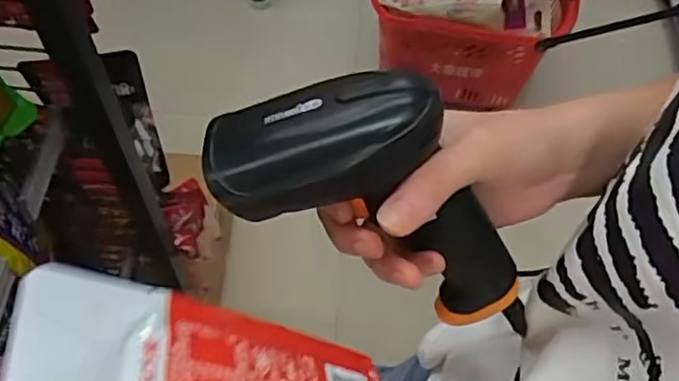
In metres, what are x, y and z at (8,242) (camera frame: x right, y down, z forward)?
(-0.346, 0.055, 0.695)

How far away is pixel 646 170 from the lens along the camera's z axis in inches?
11.09

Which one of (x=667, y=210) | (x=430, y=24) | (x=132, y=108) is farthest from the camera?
(x=430, y=24)

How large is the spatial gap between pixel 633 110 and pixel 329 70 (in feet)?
6.451

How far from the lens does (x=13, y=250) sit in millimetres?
685

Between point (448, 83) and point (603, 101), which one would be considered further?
point (448, 83)

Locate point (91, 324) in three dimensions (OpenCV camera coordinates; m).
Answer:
(-0.086, 0.047, 0.232)

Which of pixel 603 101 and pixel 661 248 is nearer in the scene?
pixel 661 248

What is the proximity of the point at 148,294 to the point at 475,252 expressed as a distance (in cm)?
15.9

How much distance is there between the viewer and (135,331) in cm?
24.1

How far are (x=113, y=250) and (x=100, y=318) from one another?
31.80 inches

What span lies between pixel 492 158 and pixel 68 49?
1.468 ft

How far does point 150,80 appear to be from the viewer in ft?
6.857

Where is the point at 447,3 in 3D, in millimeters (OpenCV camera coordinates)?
(230, -398, 1415)

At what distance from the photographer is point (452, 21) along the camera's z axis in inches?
56.29

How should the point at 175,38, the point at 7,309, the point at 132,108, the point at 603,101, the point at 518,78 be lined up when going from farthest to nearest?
the point at 175,38
the point at 518,78
the point at 132,108
the point at 7,309
the point at 603,101

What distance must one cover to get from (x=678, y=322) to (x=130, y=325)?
0.728ft

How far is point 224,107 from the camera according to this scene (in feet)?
7.124

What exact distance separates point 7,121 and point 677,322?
567 millimetres

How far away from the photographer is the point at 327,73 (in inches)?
90.37

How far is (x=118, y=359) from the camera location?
23.1 centimetres

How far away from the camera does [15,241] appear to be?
2.327 feet

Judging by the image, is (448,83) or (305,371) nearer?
(305,371)
